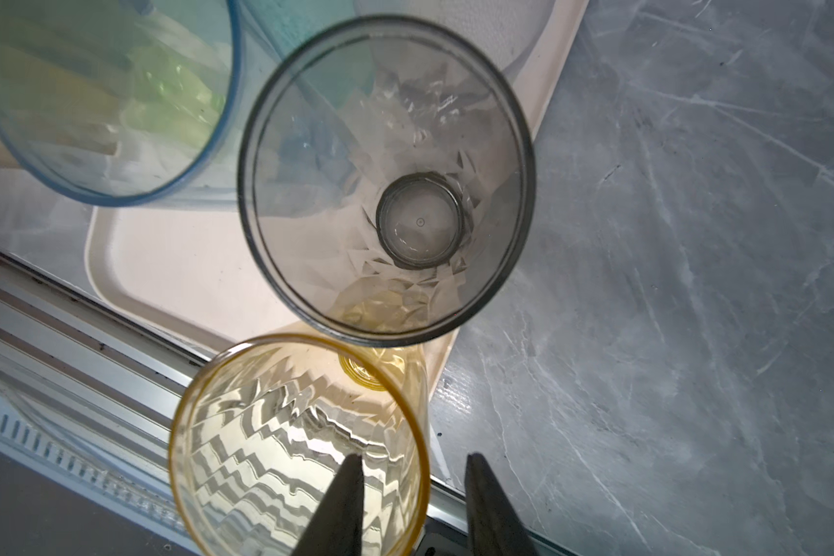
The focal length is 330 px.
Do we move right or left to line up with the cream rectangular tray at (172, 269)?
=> Left.
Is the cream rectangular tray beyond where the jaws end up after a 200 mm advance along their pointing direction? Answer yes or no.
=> No.
